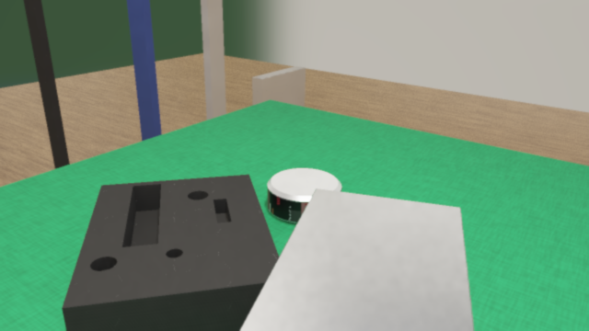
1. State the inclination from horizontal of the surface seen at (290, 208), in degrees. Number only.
90
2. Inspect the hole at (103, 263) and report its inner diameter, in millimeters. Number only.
20
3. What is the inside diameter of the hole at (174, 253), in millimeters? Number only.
13
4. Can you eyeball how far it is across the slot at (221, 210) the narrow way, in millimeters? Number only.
13
